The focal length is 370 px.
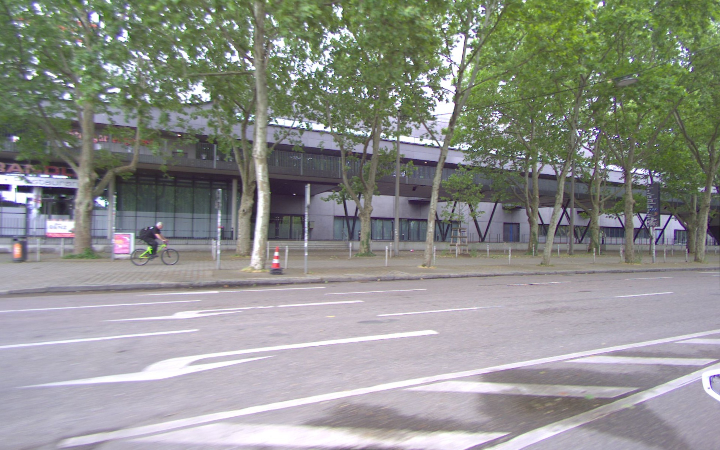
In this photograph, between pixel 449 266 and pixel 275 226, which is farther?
pixel 275 226

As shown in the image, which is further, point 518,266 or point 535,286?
point 518,266

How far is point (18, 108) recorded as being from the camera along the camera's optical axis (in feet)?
43.6

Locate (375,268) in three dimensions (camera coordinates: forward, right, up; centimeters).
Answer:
(1511, 52, -161)

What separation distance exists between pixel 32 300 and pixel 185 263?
718 centimetres

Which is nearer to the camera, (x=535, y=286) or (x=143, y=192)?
(x=535, y=286)

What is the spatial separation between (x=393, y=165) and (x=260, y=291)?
17764mm

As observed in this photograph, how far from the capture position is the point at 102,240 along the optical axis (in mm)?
22564

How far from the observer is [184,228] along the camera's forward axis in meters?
28.2

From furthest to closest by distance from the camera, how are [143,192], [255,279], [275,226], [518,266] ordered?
[275,226], [143,192], [518,266], [255,279]

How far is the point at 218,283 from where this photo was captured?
11.3 meters

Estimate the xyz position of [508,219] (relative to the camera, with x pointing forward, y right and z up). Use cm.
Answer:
(5182, 2046, 105)

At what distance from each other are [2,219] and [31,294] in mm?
21881

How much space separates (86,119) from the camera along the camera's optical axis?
16976 millimetres

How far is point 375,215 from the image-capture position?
144ft

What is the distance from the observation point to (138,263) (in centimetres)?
1479

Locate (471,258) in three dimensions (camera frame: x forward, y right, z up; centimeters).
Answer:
(2150, 632, -170)

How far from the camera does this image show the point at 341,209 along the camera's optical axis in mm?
41770

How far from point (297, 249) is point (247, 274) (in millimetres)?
13329

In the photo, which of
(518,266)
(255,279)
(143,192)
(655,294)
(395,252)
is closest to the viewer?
(655,294)

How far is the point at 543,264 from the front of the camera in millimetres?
18310

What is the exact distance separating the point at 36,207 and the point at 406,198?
34017 millimetres

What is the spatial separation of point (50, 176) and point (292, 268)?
62.7ft
